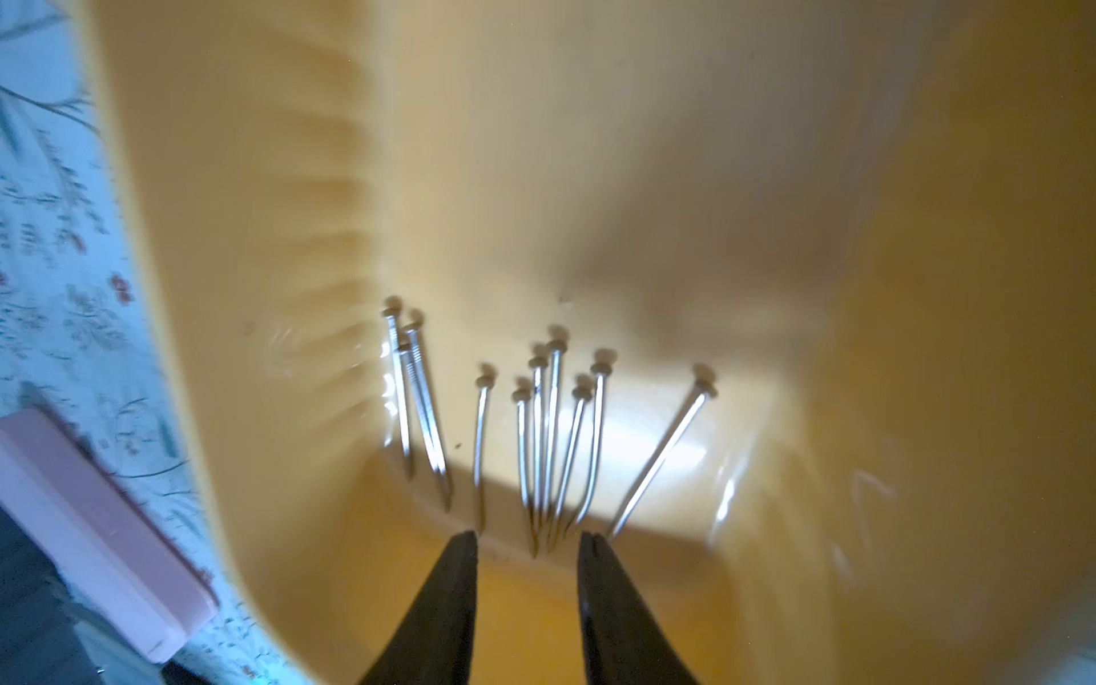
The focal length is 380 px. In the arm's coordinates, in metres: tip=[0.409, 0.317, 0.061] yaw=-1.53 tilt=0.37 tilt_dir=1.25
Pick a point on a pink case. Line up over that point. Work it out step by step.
Pink case: at (112, 555)
Where the gripper would land: (578, 449)
Gap right in the image ≈ -0.319 m
Gap up in the image ≈ -0.147 m
Image right, in the arm's axes = (cos(yaw), sin(yaw)) = (cos(-1.53), sin(-1.53)) = (0.041, -0.999)
Image up, in the arm's axes = (-sin(yaw), cos(yaw)) = (0.999, 0.041)
Move = gap right × image right + gap up × image up = -0.319 × (0.041, -0.999) + (-0.147) × (0.999, 0.041) = (-0.160, 0.313) m
Goal = tip + move = (0.409, 0.317) + (-0.160, 0.313) = (0.249, 0.630) m
Distance to move = √((-0.160)² + 0.313²) = 0.352 m
Lined up before moving (within 0.02 m)? 0.352 ≥ 0.02, so no
